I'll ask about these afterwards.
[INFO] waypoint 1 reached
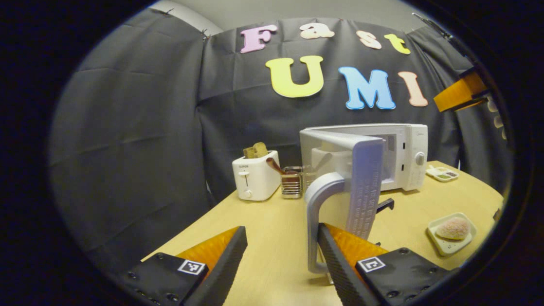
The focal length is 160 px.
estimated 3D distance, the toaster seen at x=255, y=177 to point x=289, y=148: 38.8 cm
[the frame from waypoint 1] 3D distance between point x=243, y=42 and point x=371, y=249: 133.8 cm
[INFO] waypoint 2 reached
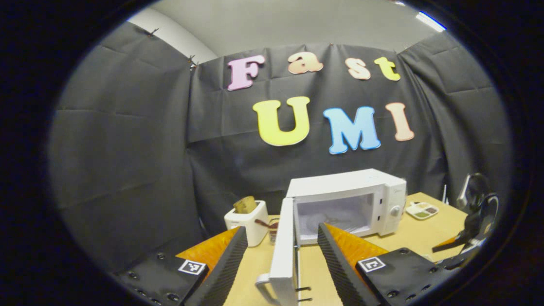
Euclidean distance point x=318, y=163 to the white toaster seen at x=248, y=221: 54.2 cm
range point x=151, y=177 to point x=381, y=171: 138.5 cm
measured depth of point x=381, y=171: 82.5 cm
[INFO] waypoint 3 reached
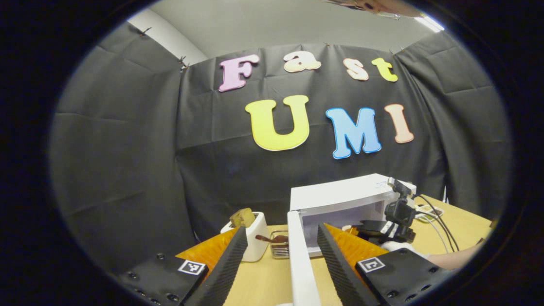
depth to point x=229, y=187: 82.7 cm
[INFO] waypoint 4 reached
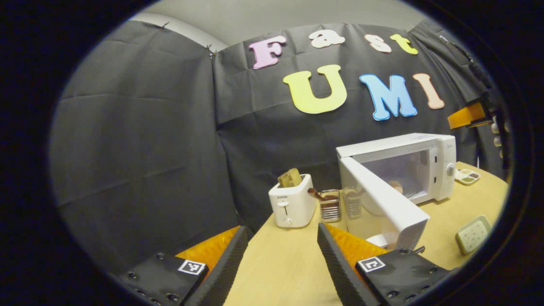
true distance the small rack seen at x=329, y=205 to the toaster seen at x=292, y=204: 13.9 cm
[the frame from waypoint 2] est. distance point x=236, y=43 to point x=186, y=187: 281.1 cm
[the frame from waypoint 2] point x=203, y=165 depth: 93.9 cm
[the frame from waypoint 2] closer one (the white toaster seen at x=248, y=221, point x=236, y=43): the white toaster seen at x=248, y=221
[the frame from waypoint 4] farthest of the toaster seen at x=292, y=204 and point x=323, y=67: point x=323, y=67
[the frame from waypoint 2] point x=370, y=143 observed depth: 83.1 cm
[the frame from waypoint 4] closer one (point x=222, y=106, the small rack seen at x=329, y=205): the small rack seen at x=329, y=205
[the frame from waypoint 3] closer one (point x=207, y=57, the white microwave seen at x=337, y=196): the white microwave seen at x=337, y=196
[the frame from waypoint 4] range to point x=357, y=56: 72.5 cm
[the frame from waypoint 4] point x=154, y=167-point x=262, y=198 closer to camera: point x=154, y=167
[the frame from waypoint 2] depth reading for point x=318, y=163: 87.4 cm
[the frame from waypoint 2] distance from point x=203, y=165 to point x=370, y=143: 107.2 cm
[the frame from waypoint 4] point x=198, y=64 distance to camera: 86.8 cm
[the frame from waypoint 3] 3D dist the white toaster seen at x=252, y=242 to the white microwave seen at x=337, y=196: 34.9 cm
